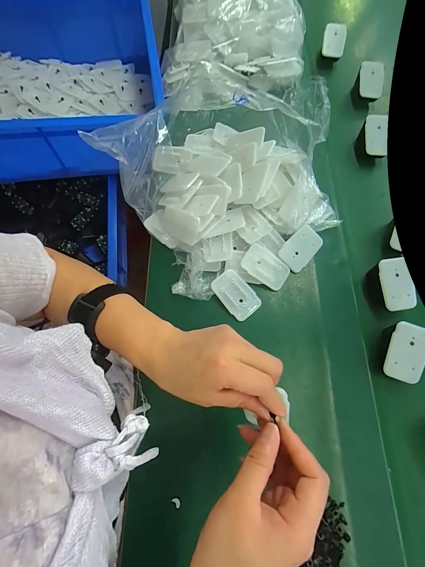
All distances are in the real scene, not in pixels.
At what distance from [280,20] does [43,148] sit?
1.601 ft

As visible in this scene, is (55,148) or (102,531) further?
(55,148)

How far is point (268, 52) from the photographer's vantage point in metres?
0.444

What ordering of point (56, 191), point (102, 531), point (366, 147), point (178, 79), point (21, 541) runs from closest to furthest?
1. point (21, 541)
2. point (102, 531)
3. point (366, 147)
4. point (178, 79)
5. point (56, 191)

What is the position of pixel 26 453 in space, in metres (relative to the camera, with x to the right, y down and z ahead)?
(-0.110, 0.101, 0.152)

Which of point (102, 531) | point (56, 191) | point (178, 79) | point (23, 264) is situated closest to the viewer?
point (102, 531)

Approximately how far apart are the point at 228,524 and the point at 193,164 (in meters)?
0.430

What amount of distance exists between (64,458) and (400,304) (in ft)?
1.285

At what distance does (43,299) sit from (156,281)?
14.7 centimetres

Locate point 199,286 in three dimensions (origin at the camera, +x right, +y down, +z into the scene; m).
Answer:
(-0.019, 0.004, 0.368)

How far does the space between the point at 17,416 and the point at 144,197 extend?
0.338 meters

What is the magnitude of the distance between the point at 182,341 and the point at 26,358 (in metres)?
0.114

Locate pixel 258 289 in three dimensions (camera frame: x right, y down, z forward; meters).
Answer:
(0.066, 0.009, 0.365)

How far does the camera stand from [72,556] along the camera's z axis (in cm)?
14.5

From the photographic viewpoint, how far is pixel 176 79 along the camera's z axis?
462mm

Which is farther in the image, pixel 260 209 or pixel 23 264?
pixel 260 209

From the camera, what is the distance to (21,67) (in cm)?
57.6

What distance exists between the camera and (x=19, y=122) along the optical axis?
1.428ft

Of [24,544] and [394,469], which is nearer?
[24,544]

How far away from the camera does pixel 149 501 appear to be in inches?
11.38

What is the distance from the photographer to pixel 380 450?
0.309 meters

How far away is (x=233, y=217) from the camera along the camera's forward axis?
375mm

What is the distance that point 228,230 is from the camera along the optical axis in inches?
14.46
